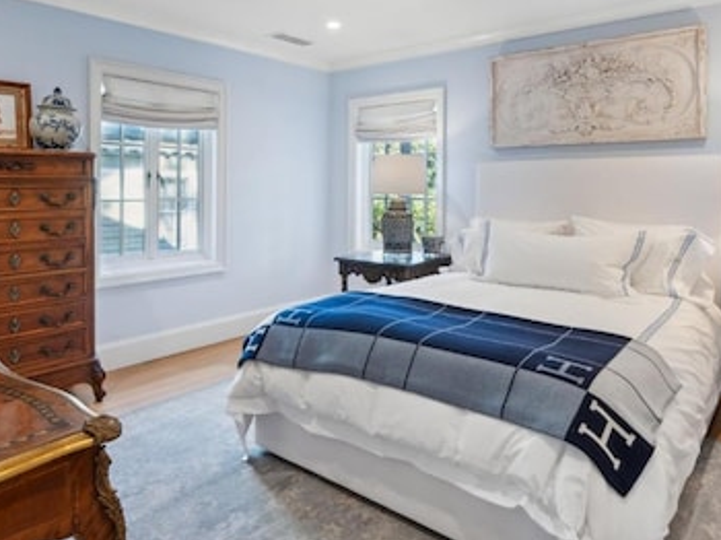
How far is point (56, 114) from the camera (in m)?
3.104
